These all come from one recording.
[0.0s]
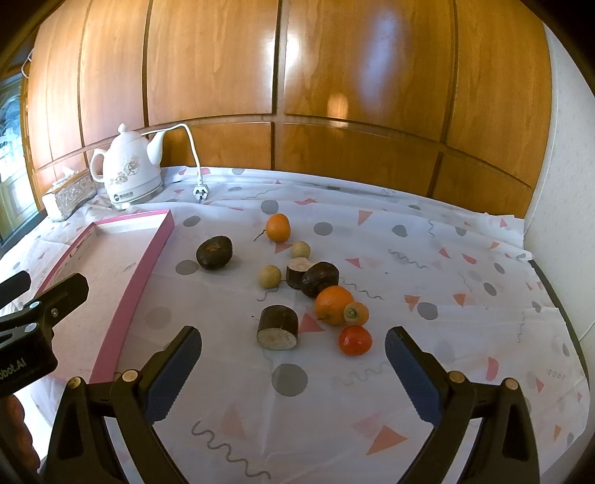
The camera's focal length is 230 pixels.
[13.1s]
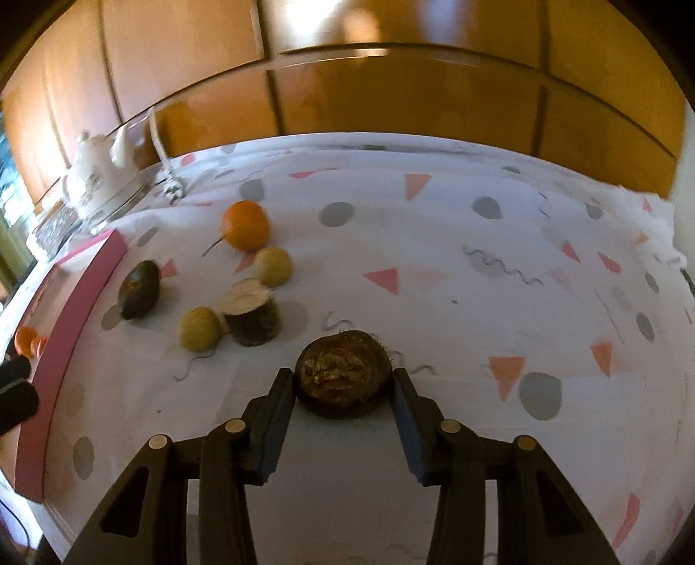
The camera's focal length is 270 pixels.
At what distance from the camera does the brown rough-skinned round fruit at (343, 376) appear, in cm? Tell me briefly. About 10.5 cm.
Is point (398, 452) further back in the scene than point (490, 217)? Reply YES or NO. NO.
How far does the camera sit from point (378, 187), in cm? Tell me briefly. The camera is 22.6 cm from point (378, 187).
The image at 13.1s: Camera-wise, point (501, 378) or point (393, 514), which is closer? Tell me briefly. Point (393, 514) sits closer.
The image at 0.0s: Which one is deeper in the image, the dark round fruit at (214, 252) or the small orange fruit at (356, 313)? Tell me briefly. That would be the dark round fruit.
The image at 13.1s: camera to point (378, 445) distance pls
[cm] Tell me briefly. Somewhere near 10.6 cm.
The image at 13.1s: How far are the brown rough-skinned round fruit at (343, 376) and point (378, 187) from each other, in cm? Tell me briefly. 18.4 cm or so.
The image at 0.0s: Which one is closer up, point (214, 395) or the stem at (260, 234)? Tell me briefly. Point (214, 395), I think.
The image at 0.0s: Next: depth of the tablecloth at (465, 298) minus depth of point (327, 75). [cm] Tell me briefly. My estimate is -10.2 cm.
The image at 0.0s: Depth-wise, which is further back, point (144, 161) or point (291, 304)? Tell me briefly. Point (144, 161) is farther.
